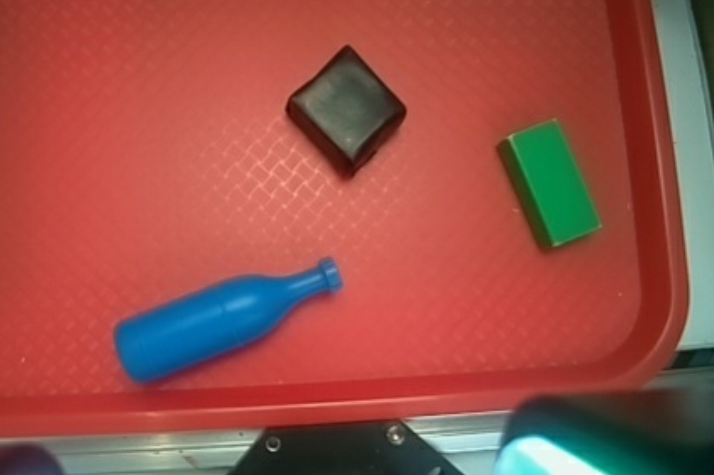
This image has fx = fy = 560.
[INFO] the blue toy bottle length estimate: 11.7 cm.
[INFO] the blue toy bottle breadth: 3.4 cm.
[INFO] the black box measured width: 4.8 cm.
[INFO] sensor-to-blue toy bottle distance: 27.1 cm.
